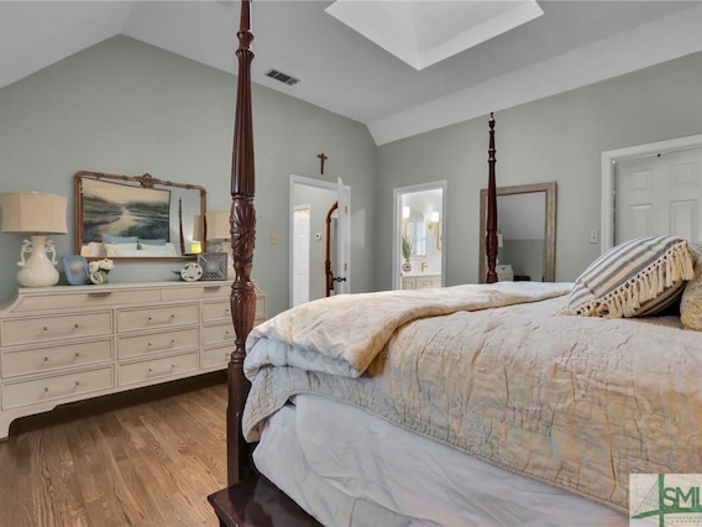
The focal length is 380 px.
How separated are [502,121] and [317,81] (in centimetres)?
191

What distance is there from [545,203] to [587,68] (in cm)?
116

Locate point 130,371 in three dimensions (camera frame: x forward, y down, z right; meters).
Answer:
(2.77, 0.78, -1.58)

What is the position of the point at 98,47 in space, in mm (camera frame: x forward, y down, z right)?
(3010, -1685, -1970)

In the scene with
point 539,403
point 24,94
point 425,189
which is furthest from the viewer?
point 425,189

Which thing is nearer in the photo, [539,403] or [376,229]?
[539,403]

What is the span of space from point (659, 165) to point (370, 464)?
3.32m

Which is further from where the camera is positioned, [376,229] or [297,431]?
[376,229]

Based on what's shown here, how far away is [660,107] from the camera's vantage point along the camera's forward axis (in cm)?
287

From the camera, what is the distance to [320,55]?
331cm

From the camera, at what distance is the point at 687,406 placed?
0.57 meters

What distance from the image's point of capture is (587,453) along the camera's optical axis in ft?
2.09

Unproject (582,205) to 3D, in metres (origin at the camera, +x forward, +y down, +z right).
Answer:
(3.29, -0.51, 2.05)

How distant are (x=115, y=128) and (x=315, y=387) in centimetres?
304

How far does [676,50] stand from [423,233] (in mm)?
3839

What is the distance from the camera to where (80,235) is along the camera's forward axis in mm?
2922

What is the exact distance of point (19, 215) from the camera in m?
2.43

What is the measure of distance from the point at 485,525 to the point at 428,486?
14cm

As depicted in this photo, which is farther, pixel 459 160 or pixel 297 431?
pixel 459 160

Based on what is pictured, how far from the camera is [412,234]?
623 cm

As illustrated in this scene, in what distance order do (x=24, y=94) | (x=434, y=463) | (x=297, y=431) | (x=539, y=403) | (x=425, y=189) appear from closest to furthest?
(x=539, y=403) → (x=434, y=463) → (x=297, y=431) → (x=24, y=94) → (x=425, y=189)

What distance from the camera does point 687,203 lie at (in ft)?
9.09

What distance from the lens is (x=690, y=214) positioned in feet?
9.06
